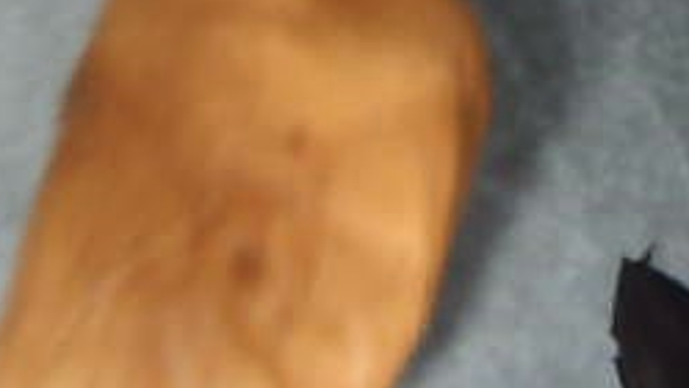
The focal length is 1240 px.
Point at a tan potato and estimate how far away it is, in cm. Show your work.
Pixel: (255, 187)
Opposite edges: (36, 204), (421, 326)
Size in the image = √((421 − 36)² + (326 − 204)²) = 404 px
Physical size ≈ 4.6 cm
Depth = focal length × physical size / size in the image = 1240 × 4.6 / 404 = 14.1 cm
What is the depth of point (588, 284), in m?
0.175
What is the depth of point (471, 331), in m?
0.179
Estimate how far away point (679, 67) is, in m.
0.170
